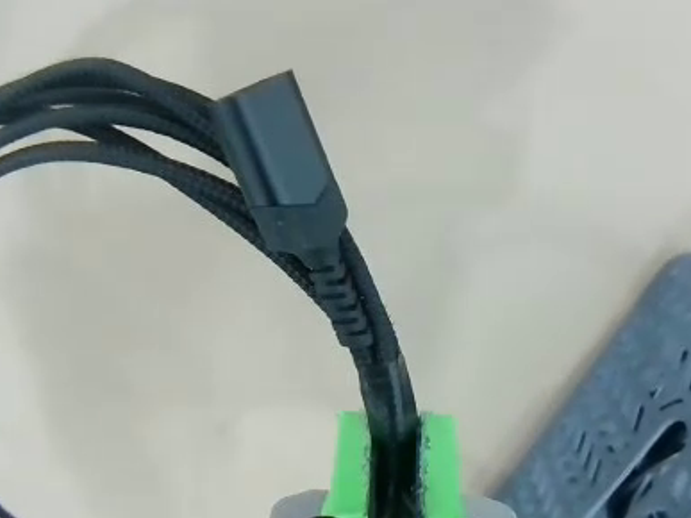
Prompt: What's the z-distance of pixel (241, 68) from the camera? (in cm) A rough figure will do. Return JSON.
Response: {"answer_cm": 26}

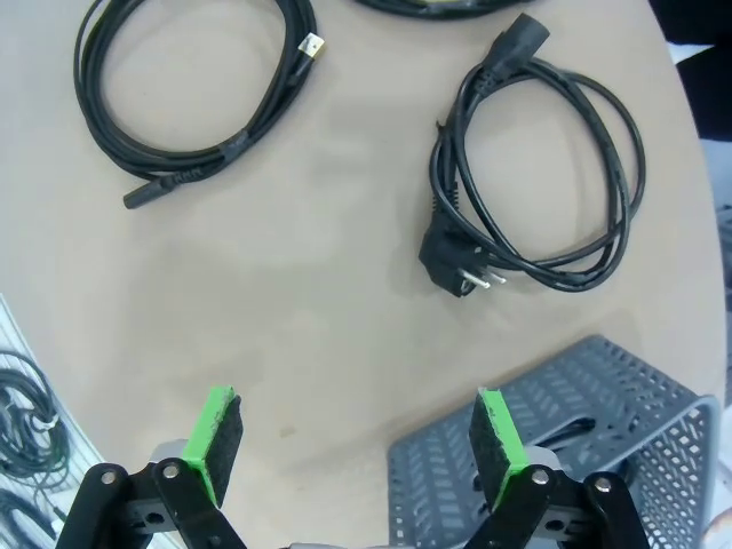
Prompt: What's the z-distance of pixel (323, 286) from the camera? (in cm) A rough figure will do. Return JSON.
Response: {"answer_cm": 27}

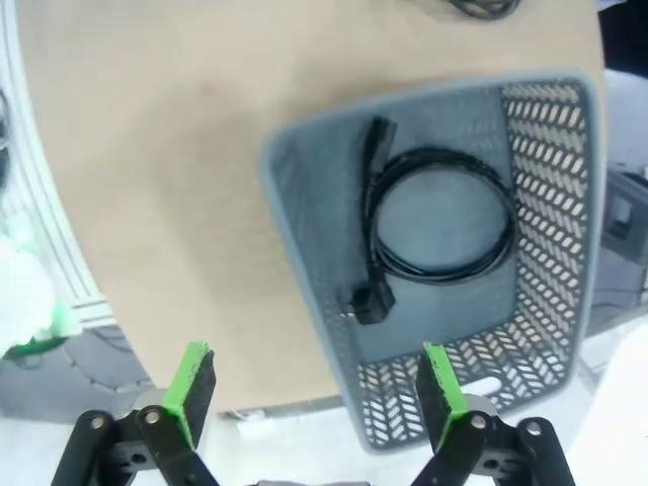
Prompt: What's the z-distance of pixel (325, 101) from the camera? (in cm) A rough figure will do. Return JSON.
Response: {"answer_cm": 29}

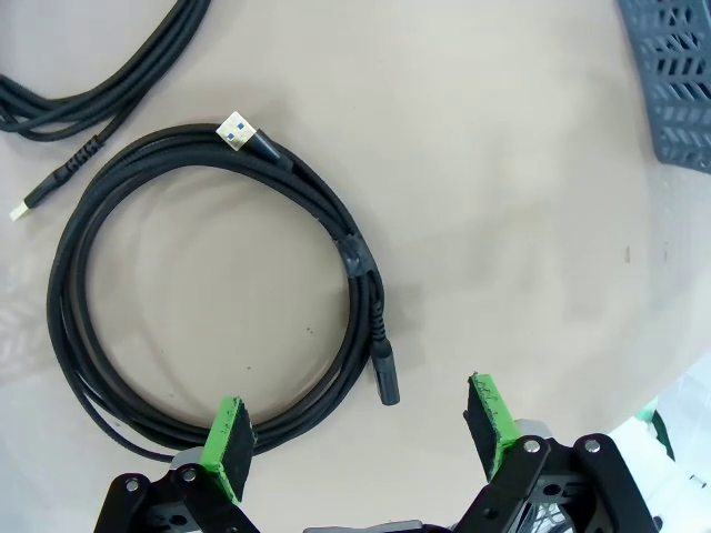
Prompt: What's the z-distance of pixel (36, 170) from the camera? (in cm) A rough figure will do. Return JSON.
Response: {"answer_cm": 14}

